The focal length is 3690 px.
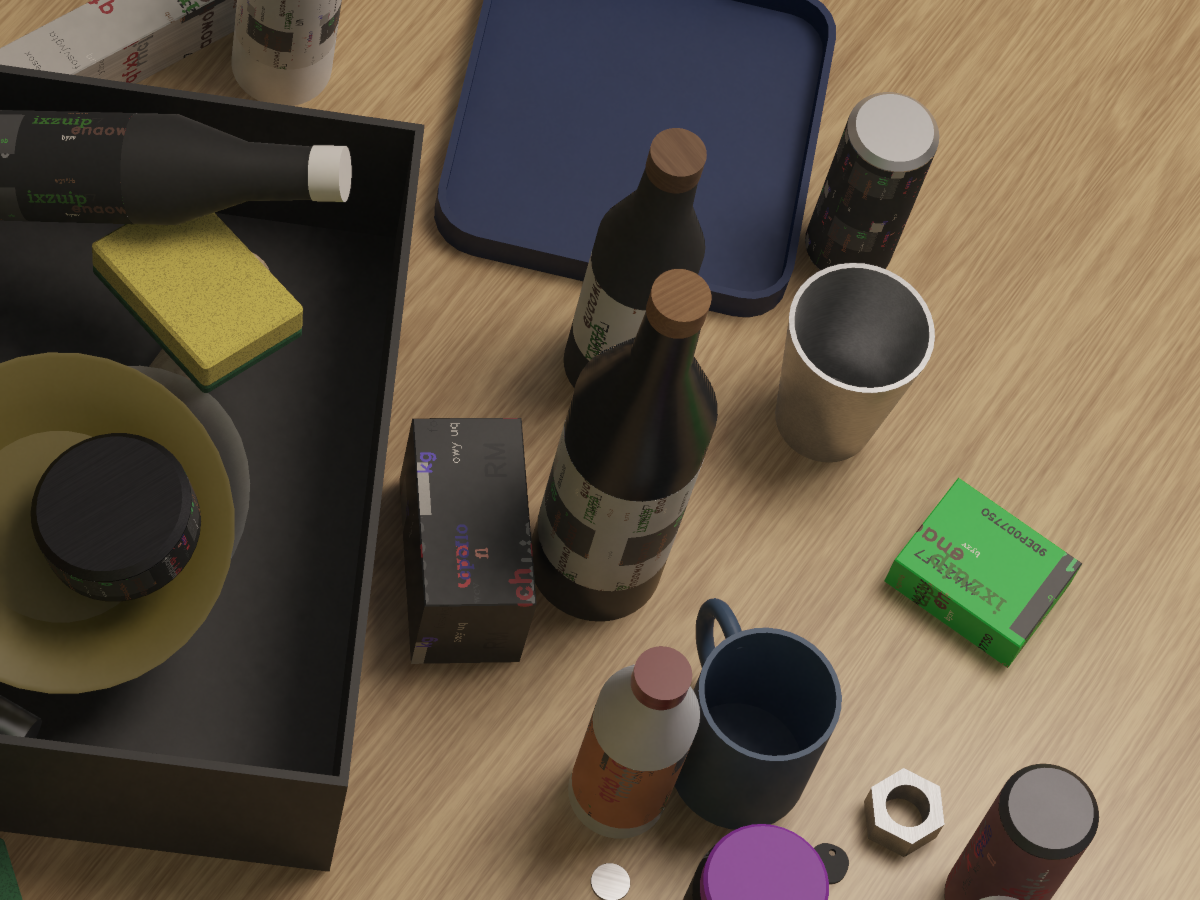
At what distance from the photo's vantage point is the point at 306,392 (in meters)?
2.098

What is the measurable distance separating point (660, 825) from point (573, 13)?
1.732ft

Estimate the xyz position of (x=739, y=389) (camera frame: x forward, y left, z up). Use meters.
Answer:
(2.142, -0.081, 0.035)

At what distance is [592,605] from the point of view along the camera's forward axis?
2.043 meters

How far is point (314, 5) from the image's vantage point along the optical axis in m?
2.099

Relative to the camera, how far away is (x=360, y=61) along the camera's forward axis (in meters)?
2.210

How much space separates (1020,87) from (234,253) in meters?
0.540

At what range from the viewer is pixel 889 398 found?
6.712 ft

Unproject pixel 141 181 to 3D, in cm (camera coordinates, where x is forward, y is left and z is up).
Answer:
(196.9, 24.5, 14.3)

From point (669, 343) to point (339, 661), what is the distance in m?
0.313

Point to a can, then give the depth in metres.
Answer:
[116,517], 1.913 metres

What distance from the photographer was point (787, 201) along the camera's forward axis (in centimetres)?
220.3

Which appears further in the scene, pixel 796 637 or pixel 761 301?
pixel 761 301

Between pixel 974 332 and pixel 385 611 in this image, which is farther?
pixel 974 332

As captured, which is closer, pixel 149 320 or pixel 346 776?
pixel 346 776

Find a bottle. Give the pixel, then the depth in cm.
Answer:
(635, 745), 189.9 cm

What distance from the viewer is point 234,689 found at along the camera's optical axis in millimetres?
2007

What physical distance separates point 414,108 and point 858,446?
0.339 metres

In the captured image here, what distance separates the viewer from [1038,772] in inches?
75.09
